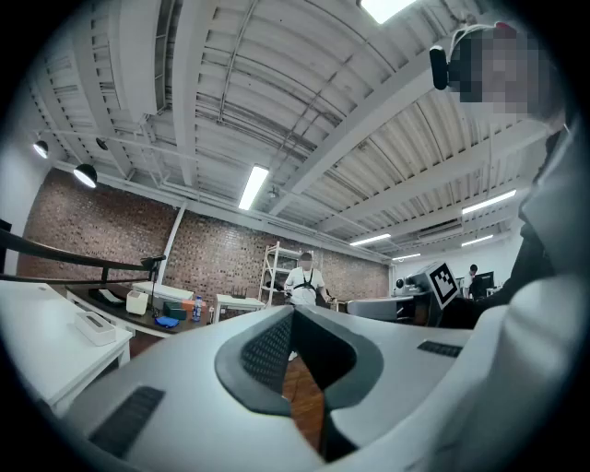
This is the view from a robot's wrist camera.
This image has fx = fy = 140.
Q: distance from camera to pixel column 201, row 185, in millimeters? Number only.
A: 4441
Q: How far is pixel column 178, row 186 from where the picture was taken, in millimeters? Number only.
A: 3643
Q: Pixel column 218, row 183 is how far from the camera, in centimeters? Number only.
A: 429.6
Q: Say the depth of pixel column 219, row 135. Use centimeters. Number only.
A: 256.2
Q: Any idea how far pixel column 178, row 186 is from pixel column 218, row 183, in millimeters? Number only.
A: 1369
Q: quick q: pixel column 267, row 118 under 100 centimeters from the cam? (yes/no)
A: no
